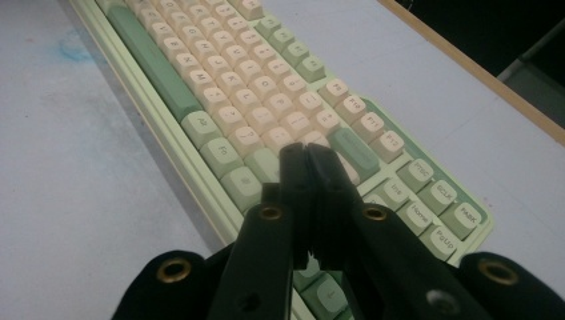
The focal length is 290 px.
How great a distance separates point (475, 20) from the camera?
1443 mm

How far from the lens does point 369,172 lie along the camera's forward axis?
18.4 cm

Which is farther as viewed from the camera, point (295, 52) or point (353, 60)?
point (353, 60)

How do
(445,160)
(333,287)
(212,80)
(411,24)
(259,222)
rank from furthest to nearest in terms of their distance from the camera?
1. (411,24)
2. (445,160)
3. (212,80)
4. (333,287)
5. (259,222)

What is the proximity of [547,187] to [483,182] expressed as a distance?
0.269 ft

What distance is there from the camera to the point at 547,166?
30.4cm

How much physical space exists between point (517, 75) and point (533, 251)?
1482 millimetres

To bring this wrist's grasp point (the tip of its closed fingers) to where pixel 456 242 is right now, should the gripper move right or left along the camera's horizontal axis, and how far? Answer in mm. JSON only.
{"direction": "right", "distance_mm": 94}

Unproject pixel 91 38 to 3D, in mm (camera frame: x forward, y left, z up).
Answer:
(230, 153, 98)

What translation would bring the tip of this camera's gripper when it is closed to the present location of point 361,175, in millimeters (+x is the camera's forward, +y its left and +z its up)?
(71, -42, -3)

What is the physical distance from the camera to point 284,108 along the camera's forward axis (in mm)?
197

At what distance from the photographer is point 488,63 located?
142.4cm

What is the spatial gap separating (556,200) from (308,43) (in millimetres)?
289

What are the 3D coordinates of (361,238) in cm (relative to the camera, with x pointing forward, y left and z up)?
(6.7, -1.8, -1.8)

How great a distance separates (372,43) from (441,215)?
24.8 cm

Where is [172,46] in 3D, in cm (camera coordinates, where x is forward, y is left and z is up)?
(20.5, 7.8, 8.1)

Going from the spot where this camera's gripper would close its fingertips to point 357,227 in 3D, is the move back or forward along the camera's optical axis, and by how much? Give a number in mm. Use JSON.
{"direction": "back", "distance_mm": 43}

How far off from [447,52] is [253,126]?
0.394m

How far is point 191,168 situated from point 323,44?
226 mm

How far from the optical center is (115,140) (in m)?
0.184

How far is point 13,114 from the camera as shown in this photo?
176 mm

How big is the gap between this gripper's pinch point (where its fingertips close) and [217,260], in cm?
5.4

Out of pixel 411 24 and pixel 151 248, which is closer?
pixel 151 248

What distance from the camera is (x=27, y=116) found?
17.7 centimetres

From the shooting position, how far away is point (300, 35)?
1.050 feet

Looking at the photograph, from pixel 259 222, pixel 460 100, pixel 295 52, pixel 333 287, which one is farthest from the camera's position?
pixel 460 100

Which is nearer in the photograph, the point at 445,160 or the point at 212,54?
the point at 212,54
